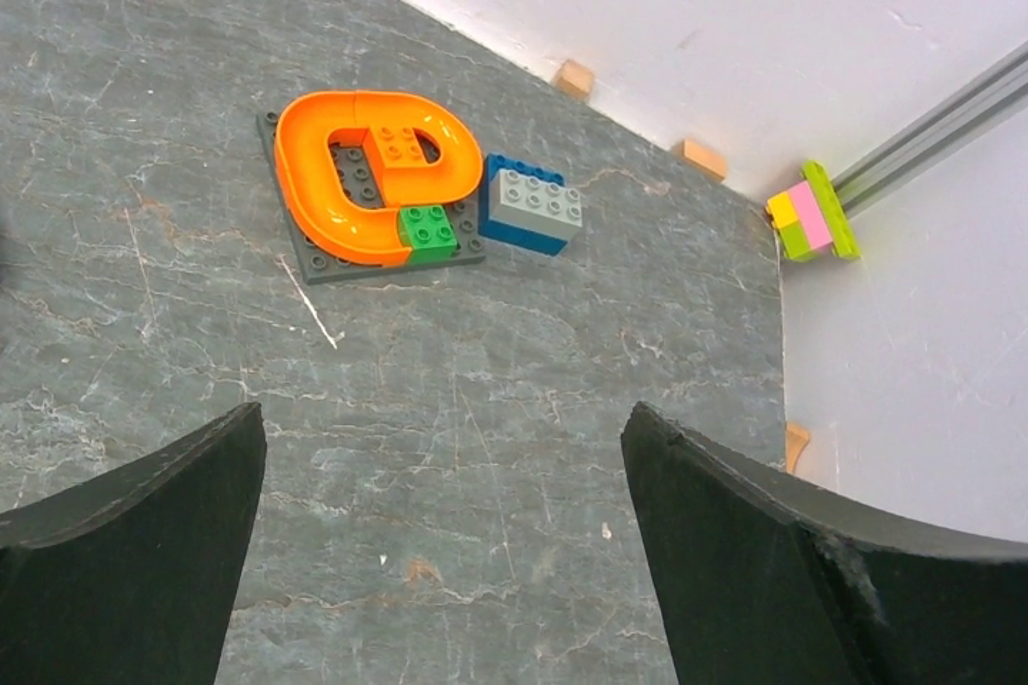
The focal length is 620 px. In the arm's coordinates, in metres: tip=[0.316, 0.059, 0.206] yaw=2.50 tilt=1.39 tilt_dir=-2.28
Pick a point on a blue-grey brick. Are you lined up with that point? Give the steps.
Blue-grey brick: at (531, 204)
Spot straight below the gripper: (301, 549)
Gap right in the picture ≈ 0.122 m
Gap up in the picture ≈ 0.227 m
Picture right, in the arm's axes = (cos(yaw), sin(yaw)) = (cos(2.50), sin(2.50)) = (-0.801, 0.598)
Picture up, in the arm's axes = (-sin(yaw), cos(yaw)) = (-0.598, -0.801)
Move = gap right × picture right + gap up × picture up = 0.122 × (-0.801, 0.598) + 0.227 × (-0.598, -0.801) = (-0.233, -0.109) m
New position = tip + move = (0.316, 0.059) + (-0.233, -0.109) = (0.083, -0.050) m
Distance to move = √((-0.233)² + (-0.109)²) = 0.257 m
Lined up (within 0.02 m)? 0.257 ≥ 0.02, so no
